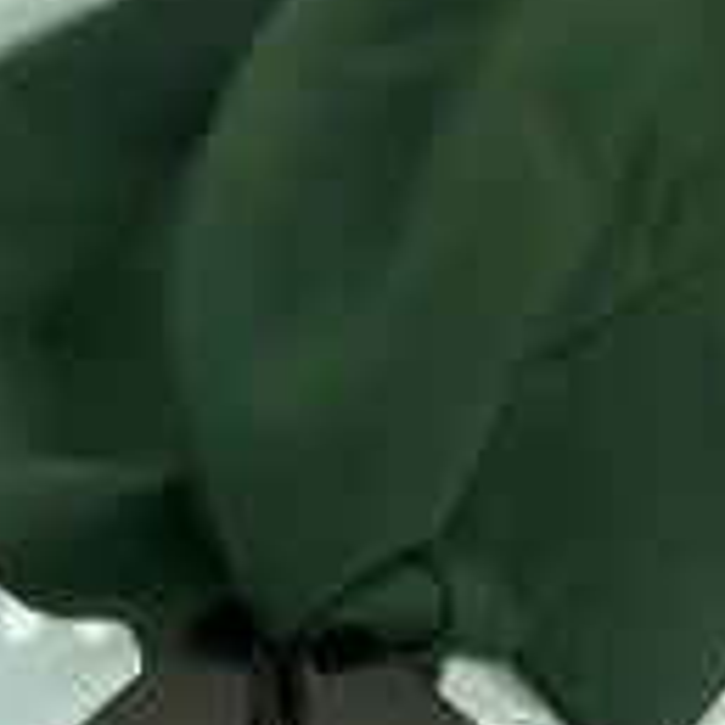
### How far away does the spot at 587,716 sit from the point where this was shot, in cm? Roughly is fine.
roughly 41 cm

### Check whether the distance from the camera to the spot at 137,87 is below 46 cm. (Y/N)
Y

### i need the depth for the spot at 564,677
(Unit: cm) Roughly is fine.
roughly 41 cm

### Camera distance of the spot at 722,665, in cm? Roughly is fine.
roughly 43 cm

